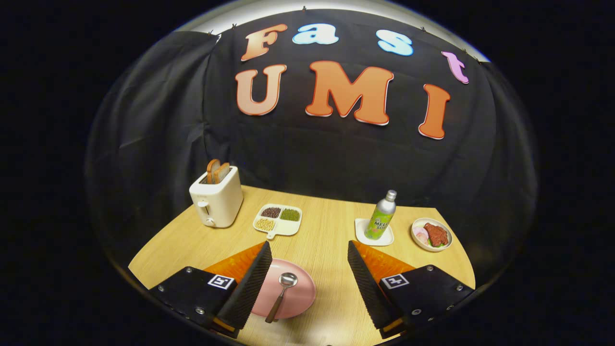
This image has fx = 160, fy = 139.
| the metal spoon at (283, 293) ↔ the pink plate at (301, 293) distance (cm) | 4.1 |
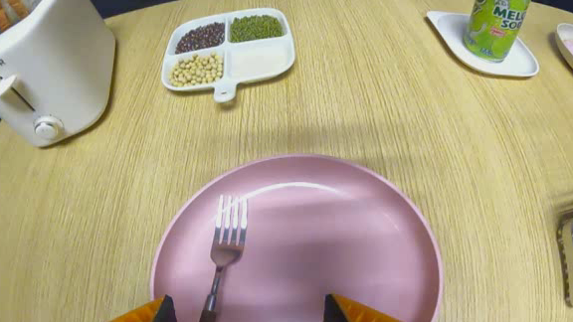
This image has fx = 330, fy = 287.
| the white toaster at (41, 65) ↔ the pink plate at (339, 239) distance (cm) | 32.9 |
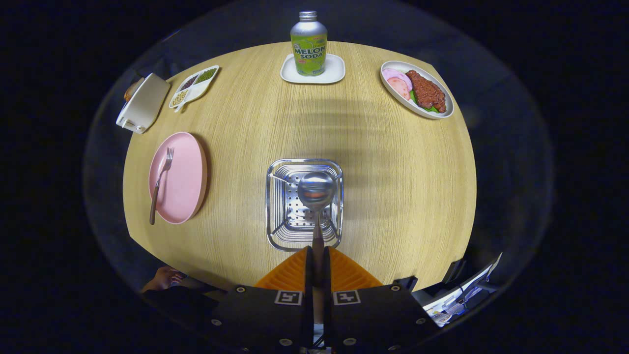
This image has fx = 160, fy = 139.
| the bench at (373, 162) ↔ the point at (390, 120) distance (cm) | 11.1 |
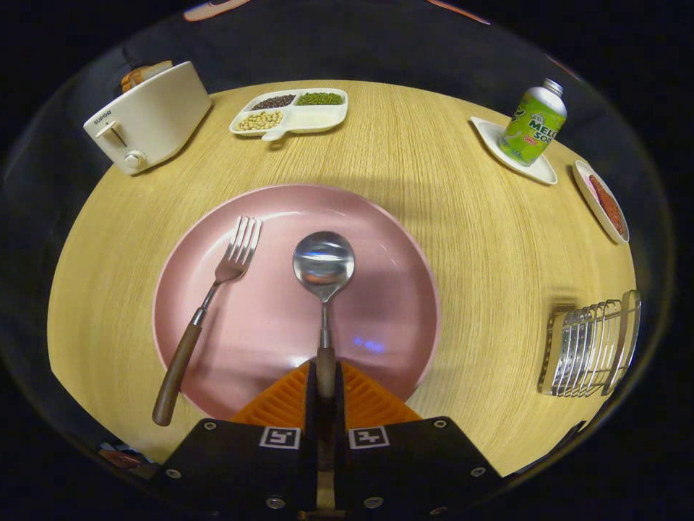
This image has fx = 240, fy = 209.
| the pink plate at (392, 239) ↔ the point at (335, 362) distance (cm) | 10.3 |
